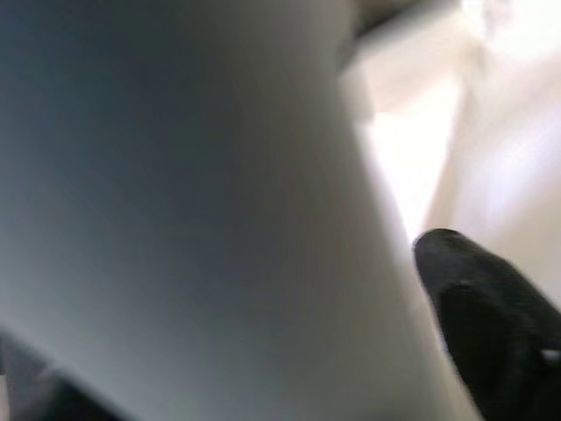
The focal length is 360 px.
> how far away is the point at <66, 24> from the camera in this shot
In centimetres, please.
Close to 7.0 cm.
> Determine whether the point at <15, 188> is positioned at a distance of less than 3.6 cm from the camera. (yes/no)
No.
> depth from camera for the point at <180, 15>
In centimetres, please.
8.5 cm from the camera.
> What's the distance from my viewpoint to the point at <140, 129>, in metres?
The camera is 0.069 m from the point at <140, 129>.
